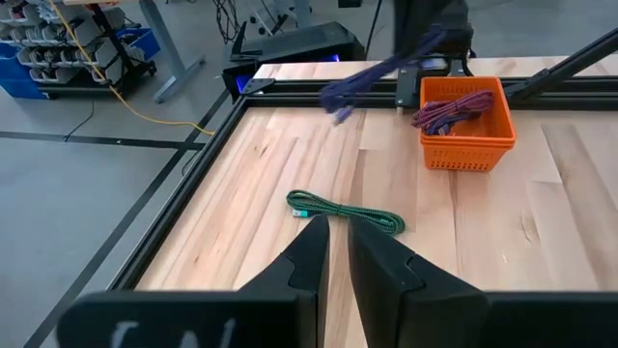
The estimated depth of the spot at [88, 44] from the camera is 2.52 metres.
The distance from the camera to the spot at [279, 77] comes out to 0.71 metres.
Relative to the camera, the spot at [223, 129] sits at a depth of 0.59 metres.
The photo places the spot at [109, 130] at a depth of 2.48 metres.
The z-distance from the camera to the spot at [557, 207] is 0.39 metres.
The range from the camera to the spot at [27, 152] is 2.44 metres.
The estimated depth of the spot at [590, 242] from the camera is 0.35 metres.
